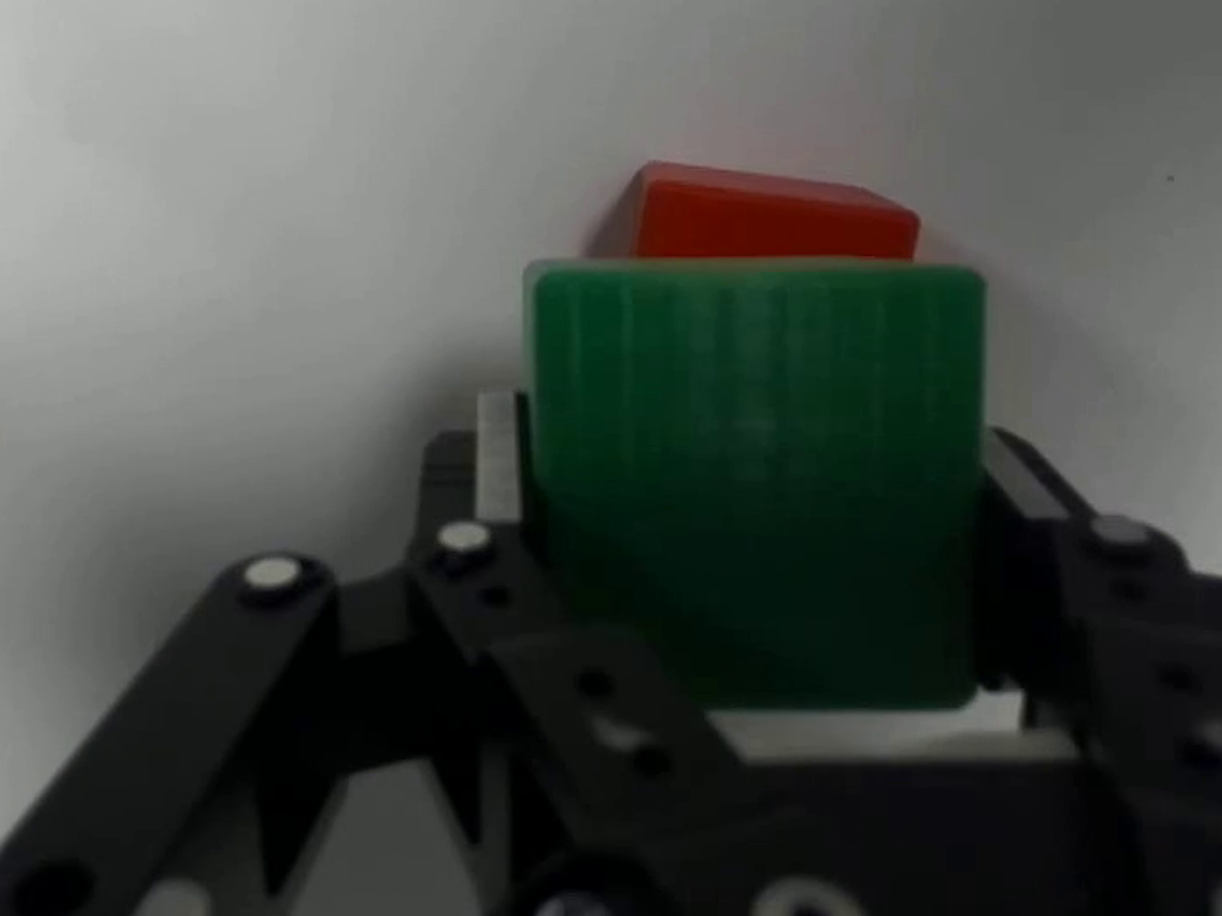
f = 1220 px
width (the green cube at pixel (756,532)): 0.051 m.
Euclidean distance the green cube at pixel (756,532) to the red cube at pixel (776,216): 0.096 m.
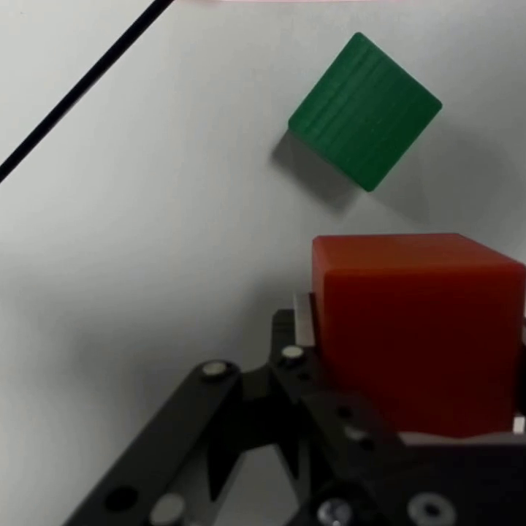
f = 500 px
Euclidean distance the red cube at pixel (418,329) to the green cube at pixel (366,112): 0.120 m.
